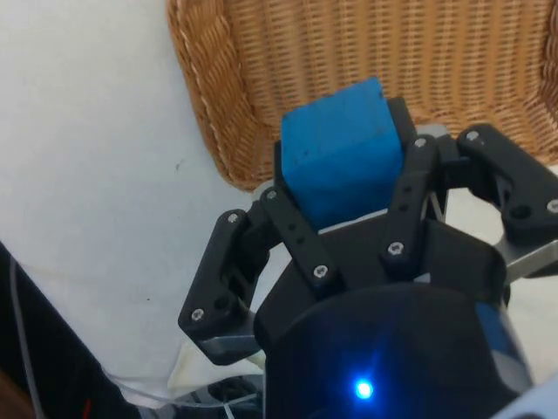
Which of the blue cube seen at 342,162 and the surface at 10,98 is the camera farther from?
surface at 10,98

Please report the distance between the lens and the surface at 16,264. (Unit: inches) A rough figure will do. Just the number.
25

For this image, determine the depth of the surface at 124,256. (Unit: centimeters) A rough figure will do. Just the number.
60

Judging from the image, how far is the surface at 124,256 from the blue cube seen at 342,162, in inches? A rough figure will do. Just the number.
18

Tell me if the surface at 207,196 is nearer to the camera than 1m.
Yes.

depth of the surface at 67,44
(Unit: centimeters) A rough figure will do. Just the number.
44

